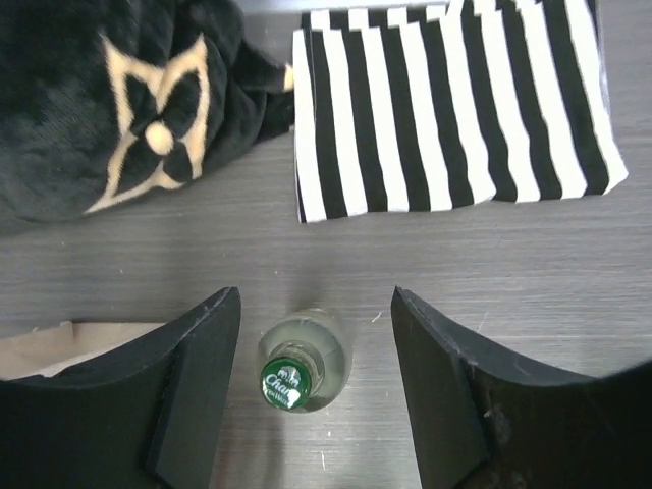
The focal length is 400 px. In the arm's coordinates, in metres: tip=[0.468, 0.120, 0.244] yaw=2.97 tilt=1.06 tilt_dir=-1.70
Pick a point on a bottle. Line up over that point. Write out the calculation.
Bottle: at (304, 351)
Spot straight below the gripper: (339, 312)
Offset right in the picture ≈ -0.013 m
Offset up in the picture ≈ -0.025 m
Picture right, in the arm's axes = (cos(yaw), sin(yaw)) = (cos(2.97), sin(2.97)) = (-0.985, 0.171)
Picture up, in the arm's axes = (-sin(yaw), cos(yaw)) = (-0.171, -0.985)
Move = offset right × picture right + offset up × picture up = -0.013 × (-0.985, 0.171) + (-0.025) × (-0.171, -0.985) = (0.017, 0.022) m
Goal = tip + move = (0.468, 0.120) + (0.017, 0.022) = (0.485, 0.142) m
Length of the move = √(0.017² + 0.022²) = 0.028 m
Lined up before moving (within 0.02 m)? 0.028 ≥ 0.02, so no
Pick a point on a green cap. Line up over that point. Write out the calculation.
Green cap: at (286, 382)
Spot straight below the gripper: (339, 312)
Offset right in the picture ≈ -0.020 m
Offset up in the picture ≈ -0.039 m
Picture right, in the arm's axes = (cos(yaw), sin(yaw)) = (cos(2.97), sin(2.97)) = (-0.985, 0.171)
Picture up, in the arm's axes = (-sin(yaw), cos(yaw)) = (-0.171, -0.985)
Move = offset right × picture right + offset up × picture up = -0.020 × (-0.985, 0.171) + (-0.039) × (-0.171, -0.985) = (0.026, 0.035) m
Goal = tip + move = (0.468, 0.120) + (0.026, 0.035) = (0.494, 0.155) m
Length of the move = √(0.026² + 0.035²) = 0.044 m
Lined up before moving (within 0.02 m)? 0.044 ≥ 0.02, so no
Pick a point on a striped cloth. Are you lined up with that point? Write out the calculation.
Striped cloth: at (433, 109)
Spot straight below the gripper: (339, 312)
Offset right in the picture ≈ 0.091 m
Offset up in the picture ≈ 0.185 m
Picture right, in the arm's axes = (cos(yaw), sin(yaw)) = (cos(2.97), sin(2.97)) = (-0.985, 0.171)
Picture up, in the arm's axes = (-sin(yaw), cos(yaw)) = (-0.171, -0.985)
Move = offset right × picture right + offset up × picture up = 0.091 × (-0.985, 0.171) + 0.185 × (-0.171, -0.985) = (-0.121, -0.167) m
Goal = tip + move = (0.468, 0.120) + (-0.121, -0.167) = (0.347, -0.047) m
Length of the move = √((-0.121)² + (-0.167)²) = 0.206 m
Lined up (within 0.02 m)? 0.206 ≥ 0.02, so no
